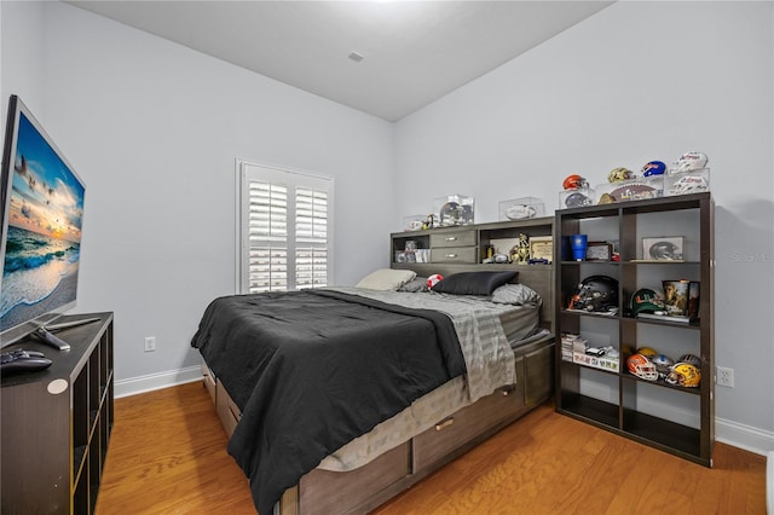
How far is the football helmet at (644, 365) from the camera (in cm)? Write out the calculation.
Edge pixels: (627, 358), (658, 376)
True size: about 22.7 cm
Size in pixels = sqrt((658 - 627)^2 + (376 - 358)^2) = 36 px
Focal length: about 320 px
Distance = focal length * true size / size in pixels = 320 * 22.7 / 36 = 201.8 cm
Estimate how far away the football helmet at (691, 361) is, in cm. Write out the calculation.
Edge pixels: (678, 359), (701, 366)
True size: about 14.4 cm
Size in pixels = sqrt((701 - 678)^2 + (366 - 359)^2) = 24 px
Distance = focal length * true size / size in pixels = 320 * 14.4 / 24 = 192.0 cm
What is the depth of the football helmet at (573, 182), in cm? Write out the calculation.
Edge pixels: (562, 184), (588, 182)
True size: about 20.7 cm
Size in pixels = sqrt((588 - 562)^2 + (184 - 182)^2) = 26 px
Distance = focal length * true size / size in pixels = 320 * 20.7 / 26 = 254.8 cm
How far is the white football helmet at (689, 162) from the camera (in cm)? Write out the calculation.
Edge pixels: (671, 165), (709, 159)
True size: about 22.7 cm
Size in pixels = sqrt((709 - 671)^2 + (165 - 159)^2) = 38 px
Distance = focal length * true size / size in pixels = 320 * 22.7 / 38 = 191.2 cm
